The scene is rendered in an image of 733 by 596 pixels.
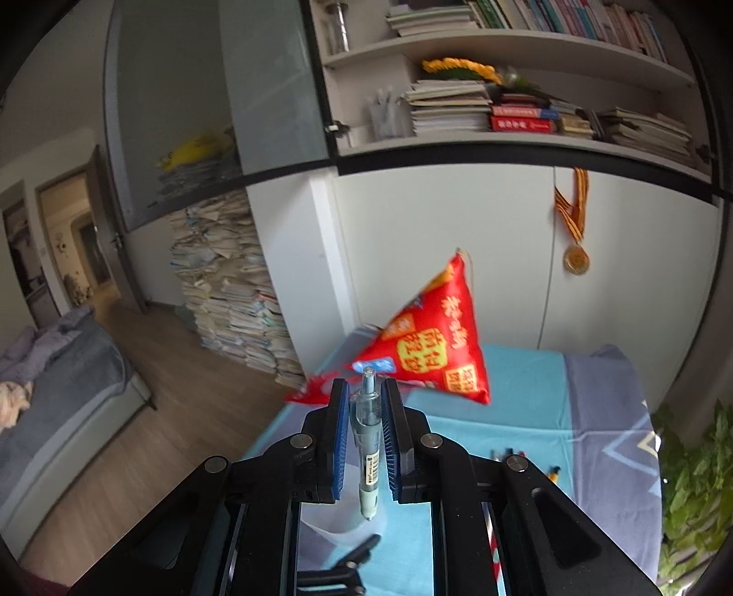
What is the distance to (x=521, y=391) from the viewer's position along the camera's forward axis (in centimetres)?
37.1

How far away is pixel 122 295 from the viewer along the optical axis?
2683 millimetres

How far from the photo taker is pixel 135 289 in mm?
2455

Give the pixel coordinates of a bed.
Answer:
(68, 367)

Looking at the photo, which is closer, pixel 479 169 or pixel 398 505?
pixel 398 505

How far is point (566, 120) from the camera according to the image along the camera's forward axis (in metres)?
0.395

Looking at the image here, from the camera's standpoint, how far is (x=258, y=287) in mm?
1053

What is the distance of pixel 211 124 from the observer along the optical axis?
0.364 meters

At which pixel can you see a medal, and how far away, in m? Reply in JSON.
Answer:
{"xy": [577, 261], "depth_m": 0.476}

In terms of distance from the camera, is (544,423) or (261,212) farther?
(261,212)

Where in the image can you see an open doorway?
(77, 238)

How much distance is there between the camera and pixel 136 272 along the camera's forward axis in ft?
8.004

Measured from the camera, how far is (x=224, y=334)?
138.4 cm

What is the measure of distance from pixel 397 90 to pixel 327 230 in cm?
41.2

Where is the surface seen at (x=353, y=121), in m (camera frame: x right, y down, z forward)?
(-0.028, -0.505, 0.620)

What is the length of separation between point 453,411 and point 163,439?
4.272 feet

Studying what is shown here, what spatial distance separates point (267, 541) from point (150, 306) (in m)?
3.513

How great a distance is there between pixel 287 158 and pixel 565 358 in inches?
25.97

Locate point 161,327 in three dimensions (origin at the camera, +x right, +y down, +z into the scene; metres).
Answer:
(-1.789, 0.125, 2.026)

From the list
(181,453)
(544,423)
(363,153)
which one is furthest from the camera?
(181,453)
